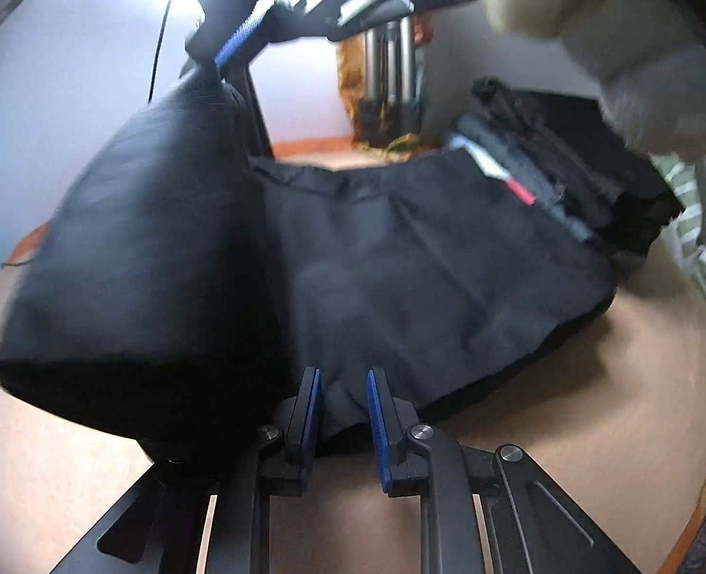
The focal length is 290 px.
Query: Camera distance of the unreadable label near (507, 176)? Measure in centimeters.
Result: 25.7 cm.
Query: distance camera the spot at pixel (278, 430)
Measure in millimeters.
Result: 74 mm.
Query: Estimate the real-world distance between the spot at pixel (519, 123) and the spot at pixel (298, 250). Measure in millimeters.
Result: 266 mm.
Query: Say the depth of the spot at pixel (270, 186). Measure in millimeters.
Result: 243 mm.
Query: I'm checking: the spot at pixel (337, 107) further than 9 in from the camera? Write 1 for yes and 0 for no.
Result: 1
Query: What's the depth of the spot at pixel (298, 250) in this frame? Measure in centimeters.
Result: 19.4 cm.
